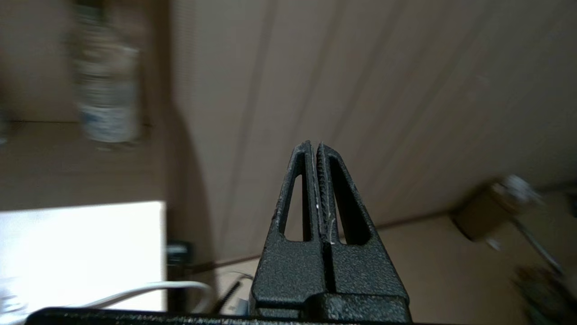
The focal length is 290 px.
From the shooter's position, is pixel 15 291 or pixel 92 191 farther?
pixel 92 191

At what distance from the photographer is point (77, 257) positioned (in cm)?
30.7

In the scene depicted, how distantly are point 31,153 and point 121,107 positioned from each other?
0.477 feet

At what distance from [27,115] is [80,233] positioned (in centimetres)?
19.6

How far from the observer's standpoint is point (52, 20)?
0.33 m

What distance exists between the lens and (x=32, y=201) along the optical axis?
33.7 centimetres

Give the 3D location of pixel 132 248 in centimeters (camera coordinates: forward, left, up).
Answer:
(32.7, 17.7, -9.9)

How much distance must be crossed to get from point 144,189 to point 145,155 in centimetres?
6.5

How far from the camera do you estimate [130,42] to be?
0.34 meters

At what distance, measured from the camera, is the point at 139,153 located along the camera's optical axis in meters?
0.43

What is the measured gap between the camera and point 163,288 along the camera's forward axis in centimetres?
30.7

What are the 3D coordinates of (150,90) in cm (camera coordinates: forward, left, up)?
(39.5, 18.9, 9.6)

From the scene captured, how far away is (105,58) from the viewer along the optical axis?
1.032 ft

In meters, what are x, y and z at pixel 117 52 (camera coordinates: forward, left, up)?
(0.324, 0.192, 0.121)

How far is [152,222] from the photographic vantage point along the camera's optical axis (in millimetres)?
356

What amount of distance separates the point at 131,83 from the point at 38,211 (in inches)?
7.12

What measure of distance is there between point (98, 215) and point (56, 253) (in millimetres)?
55

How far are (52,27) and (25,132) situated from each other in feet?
0.53

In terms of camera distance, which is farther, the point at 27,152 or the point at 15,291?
the point at 27,152

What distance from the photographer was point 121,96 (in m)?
0.35
